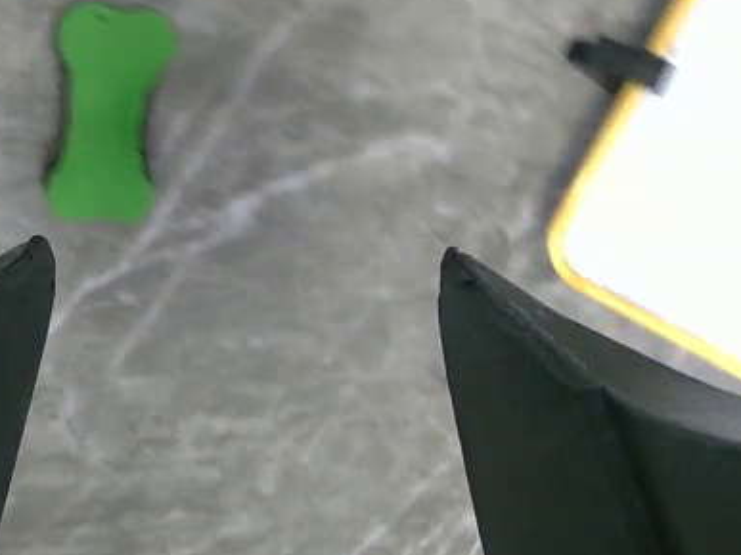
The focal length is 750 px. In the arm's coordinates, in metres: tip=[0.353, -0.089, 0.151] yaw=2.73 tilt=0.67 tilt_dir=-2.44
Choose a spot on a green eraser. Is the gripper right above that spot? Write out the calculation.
Green eraser: at (113, 50)
Spot straight below the gripper: (146, 134)
Offset right in the image ~ -0.009 m
Offset up in the image ~ 0.029 m
Image right, in the arm's axes = (cos(yaw), sin(yaw)) = (cos(2.73), sin(2.73)) = (-0.916, 0.400)
Image up, in the arm's axes = (-sin(yaw), cos(yaw)) = (-0.400, -0.916)
Move = offset right * image right + offset up * image up = -0.009 * (-0.916, 0.400) + 0.029 * (-0.400, -0.916) = (-0.003, -0.030) m
Goal = tip + move = (0.353, -0.089) + (-0.003, -0.030) = (0.350, -0.119) m
Distance to move = sqrt((-0.003)**2 + (-0.030)**2) = 0.030 m
Lined up (within 0.02 m)? 0.030 >= 0.02, so no
